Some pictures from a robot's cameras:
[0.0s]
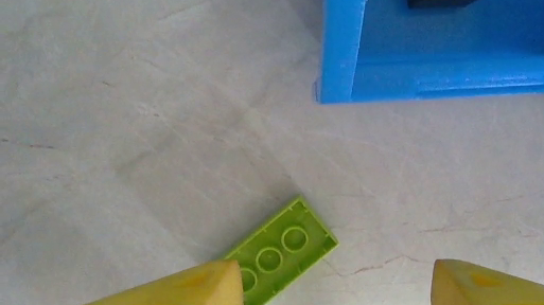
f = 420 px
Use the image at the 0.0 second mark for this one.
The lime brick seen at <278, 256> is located 12 cm from the end effector's fingertips.
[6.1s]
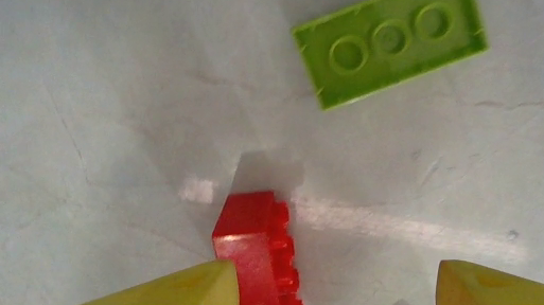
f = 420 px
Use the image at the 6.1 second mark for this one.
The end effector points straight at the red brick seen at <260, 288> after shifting 3 cm left and 5 cm down.
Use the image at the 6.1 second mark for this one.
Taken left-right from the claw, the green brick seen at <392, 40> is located 2 cm right.
